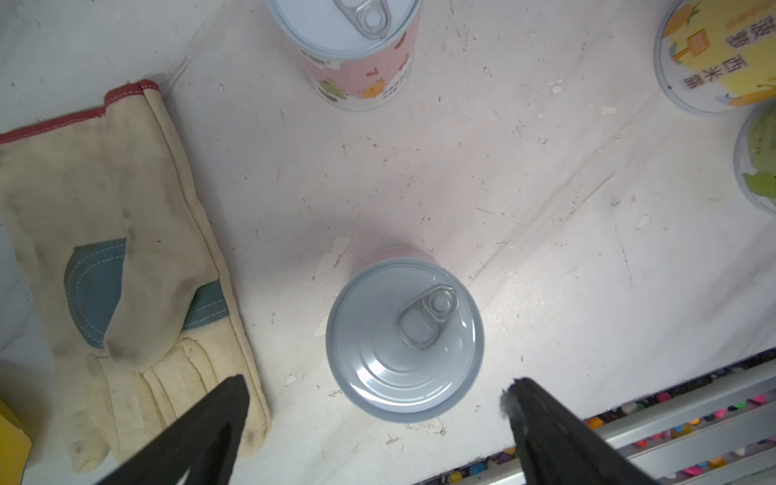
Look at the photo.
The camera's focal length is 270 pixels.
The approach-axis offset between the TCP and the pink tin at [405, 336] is 3 cm.
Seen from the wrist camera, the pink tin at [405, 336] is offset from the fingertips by 1 cm to the right.
